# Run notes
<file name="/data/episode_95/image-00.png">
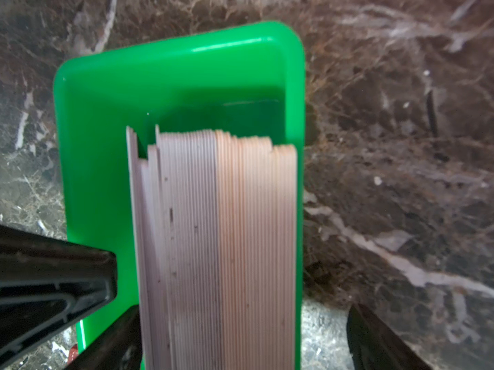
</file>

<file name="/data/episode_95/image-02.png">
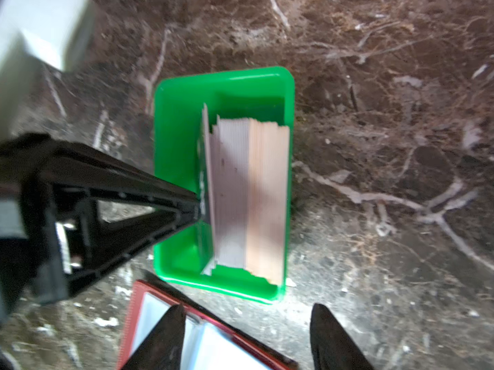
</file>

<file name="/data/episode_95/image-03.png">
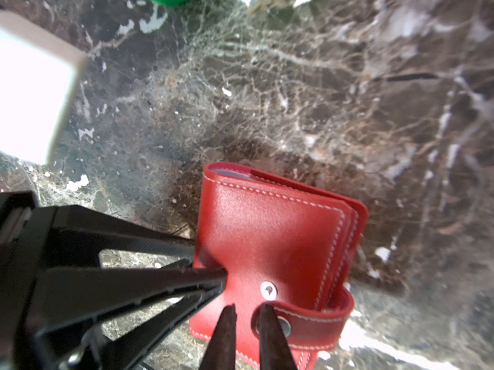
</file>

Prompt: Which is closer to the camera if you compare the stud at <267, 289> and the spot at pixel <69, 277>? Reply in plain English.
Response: Going with the spot at pixel <69, 277>.

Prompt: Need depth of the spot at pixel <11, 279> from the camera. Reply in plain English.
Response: 7.8 cm or so.

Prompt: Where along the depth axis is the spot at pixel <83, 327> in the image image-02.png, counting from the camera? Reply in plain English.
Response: 25.3 cm, roughly.

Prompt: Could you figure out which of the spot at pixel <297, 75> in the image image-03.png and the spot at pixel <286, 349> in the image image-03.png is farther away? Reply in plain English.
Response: The spot at pixel <297, 75> in the image image-03.png sits farther back.

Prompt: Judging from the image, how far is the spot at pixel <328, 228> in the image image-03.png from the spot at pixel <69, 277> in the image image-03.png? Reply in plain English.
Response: Roughly 10.1 cm.

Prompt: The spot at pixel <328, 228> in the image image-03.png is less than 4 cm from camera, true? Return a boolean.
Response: False

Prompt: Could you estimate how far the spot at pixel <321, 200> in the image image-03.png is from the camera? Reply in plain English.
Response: Approximately 9.5 cm.

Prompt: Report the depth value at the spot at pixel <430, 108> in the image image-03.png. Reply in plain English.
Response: Around 8.9 cm.

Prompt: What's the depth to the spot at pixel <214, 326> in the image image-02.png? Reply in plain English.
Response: Depth: 19.6 cm.

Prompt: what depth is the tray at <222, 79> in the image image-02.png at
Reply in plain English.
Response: Approximately 14.2 cm.

